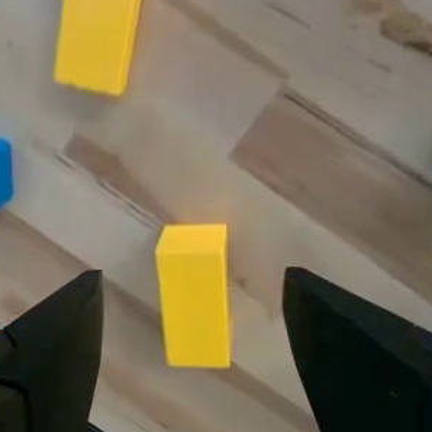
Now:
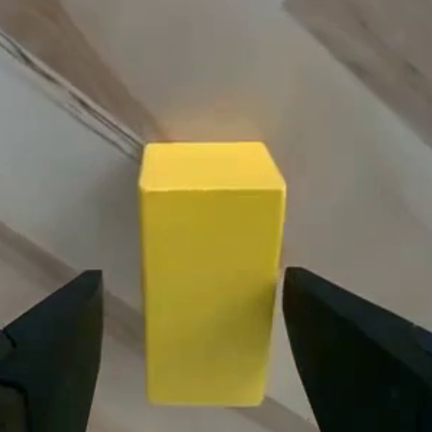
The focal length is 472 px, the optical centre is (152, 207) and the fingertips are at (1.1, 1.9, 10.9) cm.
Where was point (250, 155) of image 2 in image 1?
[215, 232]
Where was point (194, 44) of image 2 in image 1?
[186, 175]
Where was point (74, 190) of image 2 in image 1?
[128, 250]
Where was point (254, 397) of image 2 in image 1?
[225, 362]
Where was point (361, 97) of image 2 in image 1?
[277, 200]
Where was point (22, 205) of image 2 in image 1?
[101, 257]
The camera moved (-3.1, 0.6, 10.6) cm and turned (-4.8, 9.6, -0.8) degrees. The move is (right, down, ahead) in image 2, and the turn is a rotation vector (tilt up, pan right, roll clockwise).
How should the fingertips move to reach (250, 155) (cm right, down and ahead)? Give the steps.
Match in image 1: (215, 232)
Lens distortion: small
With the camera's turn undone = (215, 232) rotated by (4.8, -9.6, 0.8) degrees = (135, 193)
Parallax in x = 135 − 250 = -115 px
Pixels from centre = 135 − 152 = -17 px
Depth = (focal length × move right − pixels from centre × move ahead) ÷ parallax = (472 × (-3.1) − (-17) × 10.6) ÷ (-115) = (-1463.2 − (-180.2)) ÷ (-115) = -1283 ÷ (-115) = 11.2 cm
Right of the camera = (x − centre x) × depth ÷ focal length = (250 − 152) × 11.2 ÷ 472 = 2.3 cm
Down from the camera = (y − centre y) × depth ÷ focal length = (155 − 207) × 11.2 ÷ 472 = -1.2 cm
From the fingertips = (right, down, depth) − fingertips = (2.3, -1.2, 11.2) − (1.1, 1.9, 10.9) = (1.2, -3.1, 0.3) cm
If I closed now, would that point be between the fingertips? no
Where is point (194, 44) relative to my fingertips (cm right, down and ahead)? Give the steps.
Match in image 1: (186, 175)
Lens distortion: small
With the camera's turn undone = (186, 175) rotated by (4.8, -9.6, 0.8) degrees = (107, 135)
Parallax in y = 135 − 44 = 91 px
Pixels from centre = 135 − 207 = -72 px
Depth = (focal length × move down − pixels from centre × move ahead) ÷ parallax = (472 × 0.6 − (-72) × 10.6) ÷ 91 = (283.2 − (-763.2)) ÷ 91 = 1046.4 ÷ 91 = 11.5 cm
Right of the camera = (x − centre x) × depth ÷ focal length = (194 − 152) × 11.5 ÷ 472 = 1.0 cm
Down from the camera = (y − centre y) × depth ÷ focal length = (44 − 207) × 11.5 ÷ 472 = -4.0 cm
From the fingertips = (right, down, depth) − fingertips = (1.0, -4.0, 11.5) − (1.1, 1.9, 10.9) = (-0.1, -5.9, 0.6) cm
If I closed now, would that point be between the fingertips? no
